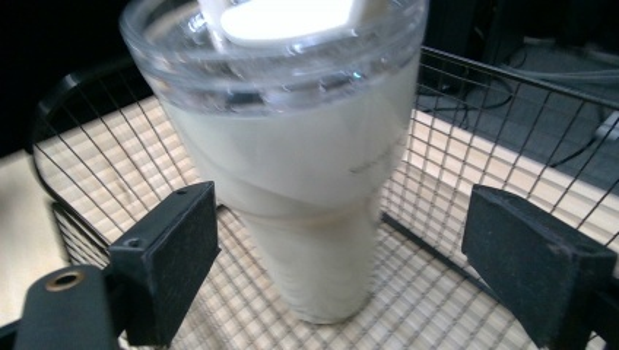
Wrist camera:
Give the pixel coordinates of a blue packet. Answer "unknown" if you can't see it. unknown
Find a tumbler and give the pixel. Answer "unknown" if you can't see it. (292, 159)
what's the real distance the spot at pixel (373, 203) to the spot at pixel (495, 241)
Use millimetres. 63 millimeters
